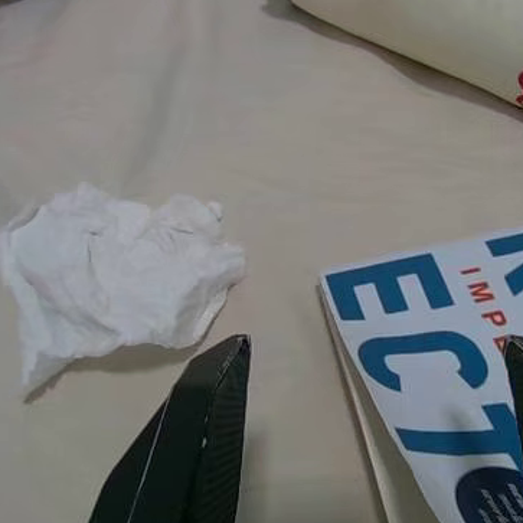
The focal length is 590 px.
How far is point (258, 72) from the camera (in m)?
0.319
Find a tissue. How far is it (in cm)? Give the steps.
Pixel: (117, 275)
Edge pixels: (15, 301), (225, 239)
Apparent size = √((225 − 15)² + (301 − 239)²) = 219 px
Actual size ≈ 8.3 cm
Distance = focal length × actual size / apparent size = 590 × 8.3 / 219 = 22.4 cm
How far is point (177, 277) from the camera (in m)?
0.223
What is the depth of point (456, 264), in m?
0.220
